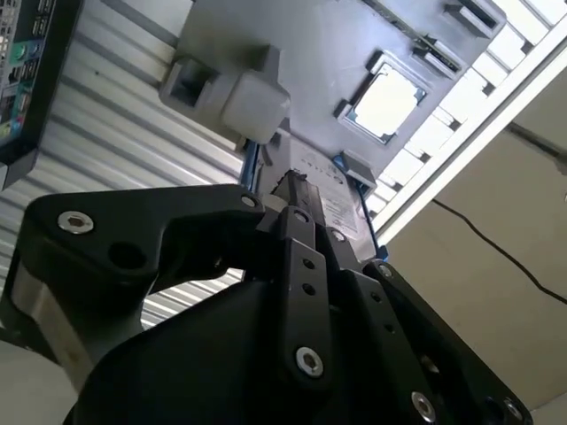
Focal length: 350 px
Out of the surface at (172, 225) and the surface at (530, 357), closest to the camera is the surface at (172, 225).
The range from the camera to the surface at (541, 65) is 30 centimetres.
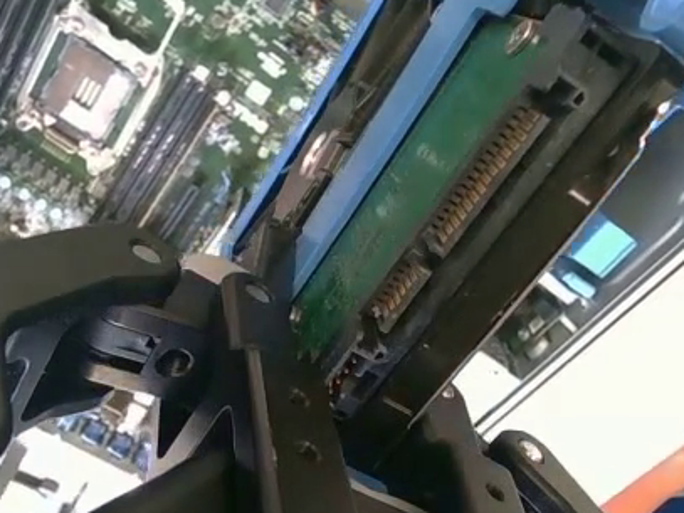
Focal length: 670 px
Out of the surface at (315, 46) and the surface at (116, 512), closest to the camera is the surface at (116, 512).
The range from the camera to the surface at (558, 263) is 37 centimetres.
